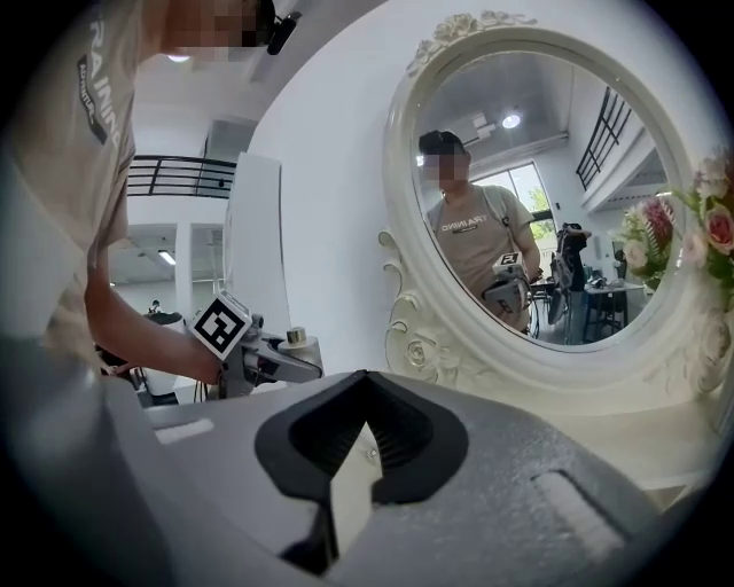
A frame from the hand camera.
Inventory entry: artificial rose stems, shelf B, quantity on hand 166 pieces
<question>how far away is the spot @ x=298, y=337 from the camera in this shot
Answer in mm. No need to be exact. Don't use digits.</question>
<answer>Two hundred sixty millimetres</answer>
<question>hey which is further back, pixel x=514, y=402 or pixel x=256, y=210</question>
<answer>Pixel x=256, y=210</answer>
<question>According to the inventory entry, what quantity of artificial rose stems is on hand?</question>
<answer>166 pieces</answer>
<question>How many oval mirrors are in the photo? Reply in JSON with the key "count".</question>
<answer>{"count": 1}</answer>
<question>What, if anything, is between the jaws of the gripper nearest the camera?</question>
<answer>A thin, pale, flat piece with a pointed end is between the jaws.</answer>
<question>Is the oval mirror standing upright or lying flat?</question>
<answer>Standing upright</answer>
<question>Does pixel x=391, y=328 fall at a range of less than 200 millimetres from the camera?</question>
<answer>No</answer>
